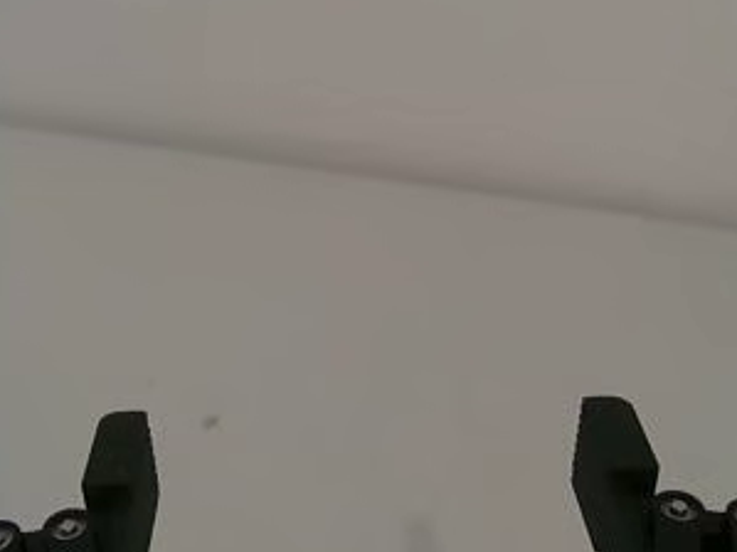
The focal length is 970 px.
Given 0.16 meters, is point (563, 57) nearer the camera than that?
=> Nope.
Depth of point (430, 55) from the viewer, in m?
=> 0.386 meters.
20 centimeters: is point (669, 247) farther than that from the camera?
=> Yep.
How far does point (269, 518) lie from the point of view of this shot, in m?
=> 0.271 meters.
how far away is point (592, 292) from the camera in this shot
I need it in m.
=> 0.362 meters.
